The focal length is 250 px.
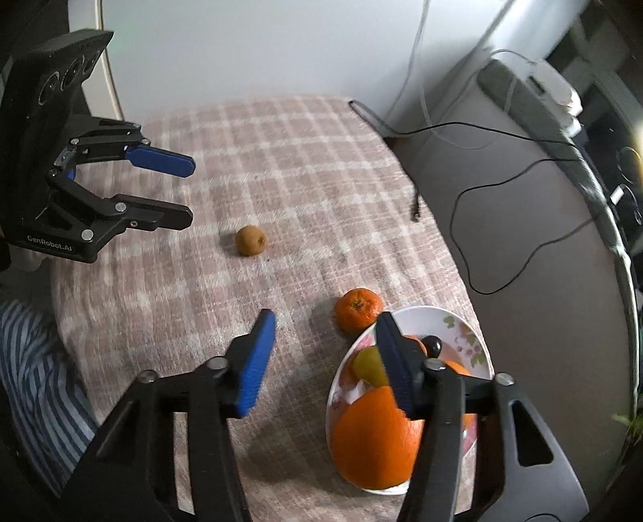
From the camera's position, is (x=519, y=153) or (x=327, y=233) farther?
(x=519, y=153)

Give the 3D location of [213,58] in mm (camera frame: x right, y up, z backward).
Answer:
(-143, 254, -223)

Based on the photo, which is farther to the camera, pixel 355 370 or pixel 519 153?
pixel 519 153

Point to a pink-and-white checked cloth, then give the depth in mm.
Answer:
[302, 181], 260 mm

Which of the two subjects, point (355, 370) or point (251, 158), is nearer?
point (355, 370)

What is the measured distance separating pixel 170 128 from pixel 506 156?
1.848 feet

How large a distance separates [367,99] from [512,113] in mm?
291

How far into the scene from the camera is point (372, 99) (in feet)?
1.35

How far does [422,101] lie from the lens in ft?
1.48

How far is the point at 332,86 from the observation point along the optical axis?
34.9 centimetres

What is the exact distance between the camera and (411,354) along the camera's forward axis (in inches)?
3.28

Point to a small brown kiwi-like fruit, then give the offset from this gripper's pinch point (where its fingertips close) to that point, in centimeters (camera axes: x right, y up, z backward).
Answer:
(251,240), offset (-6.1, 4.8, -7.2)

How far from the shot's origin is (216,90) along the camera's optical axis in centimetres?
27.3

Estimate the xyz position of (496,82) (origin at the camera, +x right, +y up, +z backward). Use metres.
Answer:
(0.338, 0.333, -0.301)

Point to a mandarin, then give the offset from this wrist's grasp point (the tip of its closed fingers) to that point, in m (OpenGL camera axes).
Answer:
(358, 310), offset (0.026, -0.008, -0.059)

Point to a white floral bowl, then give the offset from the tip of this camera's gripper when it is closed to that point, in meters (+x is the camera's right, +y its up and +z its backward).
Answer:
(462,325), offset (0.135, -0.033, -0.077)

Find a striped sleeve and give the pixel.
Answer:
(36, 381)

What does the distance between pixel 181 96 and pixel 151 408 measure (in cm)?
36.4

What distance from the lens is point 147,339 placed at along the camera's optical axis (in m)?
0.16

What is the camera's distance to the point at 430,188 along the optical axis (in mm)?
569

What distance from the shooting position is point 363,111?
42.8 cm

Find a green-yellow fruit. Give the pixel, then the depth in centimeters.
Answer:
(368, 363), 15.8 centimeters

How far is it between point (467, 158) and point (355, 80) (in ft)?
0.94
